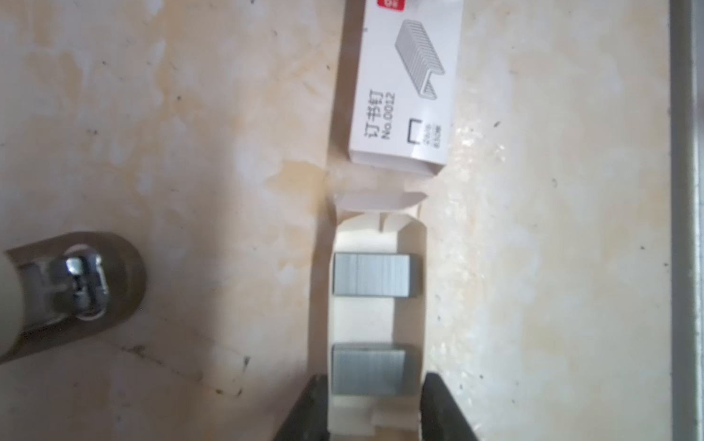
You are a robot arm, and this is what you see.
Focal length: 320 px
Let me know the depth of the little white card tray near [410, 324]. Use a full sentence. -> Looking through the camera, the little white card tray near [410, 324] is about 9.5 centimeters away.
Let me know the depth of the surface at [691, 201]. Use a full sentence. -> Looking through the camera, the surface at [691, 201] is about 11.2 centimeters away.
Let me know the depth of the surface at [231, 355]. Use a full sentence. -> Looking through the camera, the surface at [231, 355] is about 10.4 centimeters away.
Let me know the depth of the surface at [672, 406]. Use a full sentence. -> Looking through the camera, the surface at [672, 406] is about 11.0 centimeters away.
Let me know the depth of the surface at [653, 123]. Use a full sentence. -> Looking through the camera, the surface at [653, 123] is about 11.3 centimeters away.
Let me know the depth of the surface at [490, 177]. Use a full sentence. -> Looking through the camera, the surface at [490, 177] is about 10.9 centimeters away.
